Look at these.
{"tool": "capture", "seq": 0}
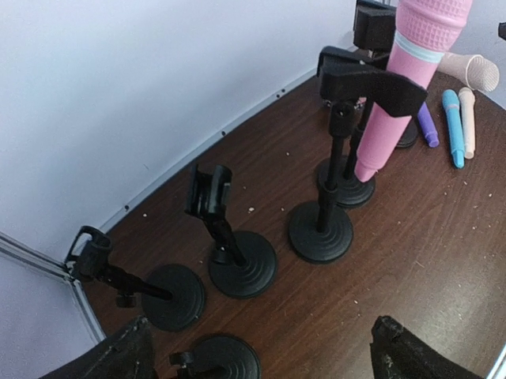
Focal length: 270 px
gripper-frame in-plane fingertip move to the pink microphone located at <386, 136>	right 10.5 centimetres, then up 5.0 centimetres
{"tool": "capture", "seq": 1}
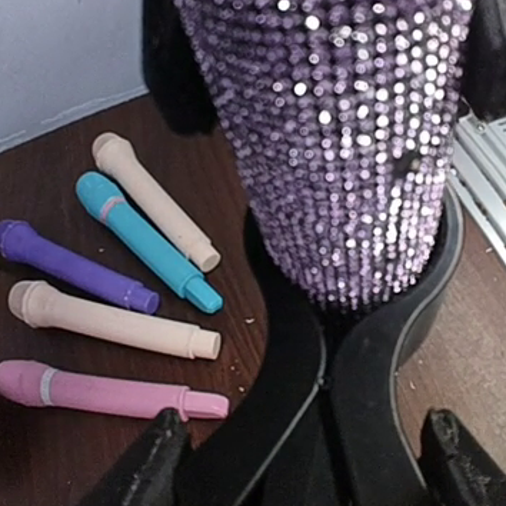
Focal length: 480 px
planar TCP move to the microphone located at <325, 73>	right 0.2 centimetres, then up 7.7 centimetres
